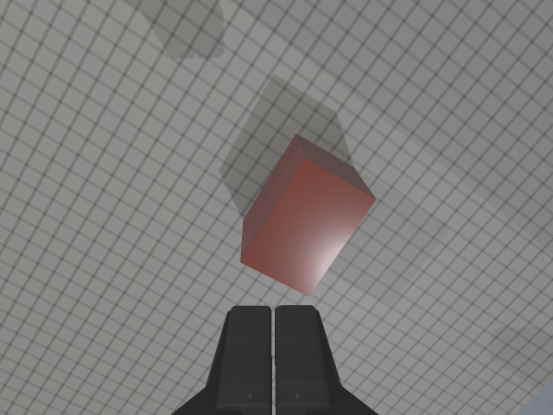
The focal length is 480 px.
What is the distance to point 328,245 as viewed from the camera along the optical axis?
0.193 meters

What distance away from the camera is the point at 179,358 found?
26.3cm

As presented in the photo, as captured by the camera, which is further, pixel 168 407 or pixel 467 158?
pixel 168 407

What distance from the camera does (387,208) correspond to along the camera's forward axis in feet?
0.779

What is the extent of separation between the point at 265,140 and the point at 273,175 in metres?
0.017

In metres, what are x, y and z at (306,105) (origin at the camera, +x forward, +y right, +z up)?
(0.218, 0.013, 0.046)

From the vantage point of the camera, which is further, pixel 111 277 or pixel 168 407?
pixel 168 407

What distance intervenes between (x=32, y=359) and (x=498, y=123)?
0.267 m

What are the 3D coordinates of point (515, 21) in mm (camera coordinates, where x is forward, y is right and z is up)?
(209, 104, 81)

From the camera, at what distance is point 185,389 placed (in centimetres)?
27.1

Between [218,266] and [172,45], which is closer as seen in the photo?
[172,45]

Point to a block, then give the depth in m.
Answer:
(303, 216), 0.188 m

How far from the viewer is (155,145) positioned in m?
0.222

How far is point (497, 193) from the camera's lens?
237 millimetres

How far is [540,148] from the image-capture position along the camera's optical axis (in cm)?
23.0

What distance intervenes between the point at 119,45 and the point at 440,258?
18.4 cm

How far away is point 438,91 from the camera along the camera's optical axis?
21.8 centimetres

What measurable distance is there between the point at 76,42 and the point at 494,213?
21.0 cm
